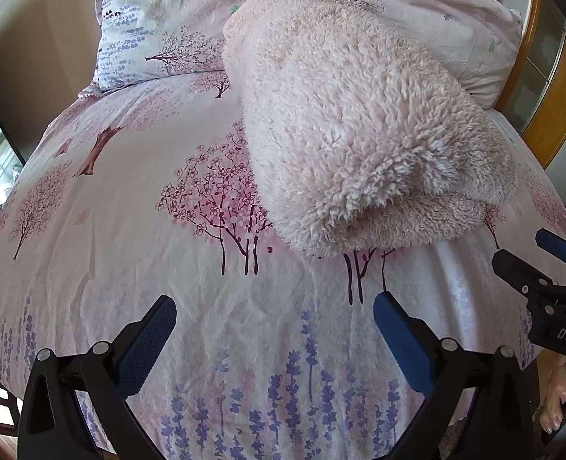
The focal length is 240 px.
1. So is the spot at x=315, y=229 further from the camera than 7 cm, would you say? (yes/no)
Yes.
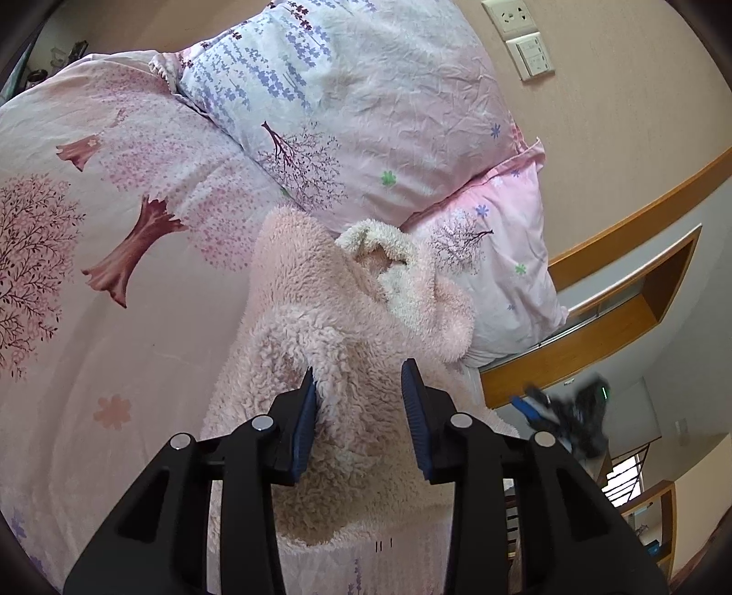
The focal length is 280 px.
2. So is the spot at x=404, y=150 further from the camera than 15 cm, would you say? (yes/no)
Yes.
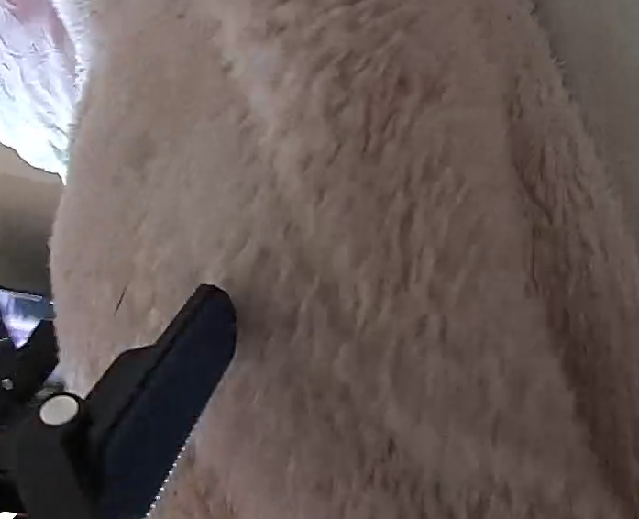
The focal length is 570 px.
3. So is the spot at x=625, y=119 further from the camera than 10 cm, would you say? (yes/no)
Yes.
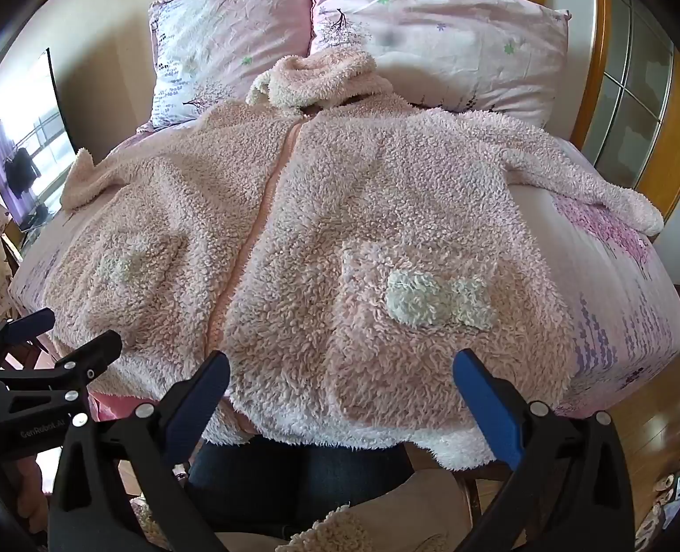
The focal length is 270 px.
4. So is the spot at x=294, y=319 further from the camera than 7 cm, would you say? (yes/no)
Yes.
